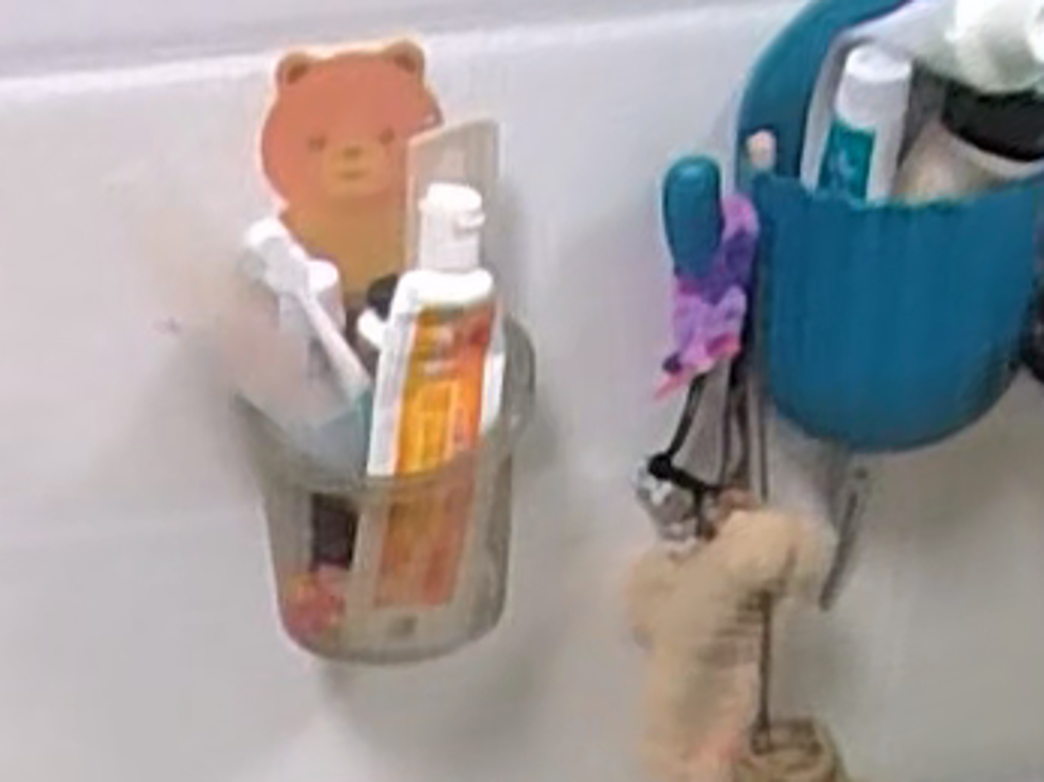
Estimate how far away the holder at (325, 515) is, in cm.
56.2
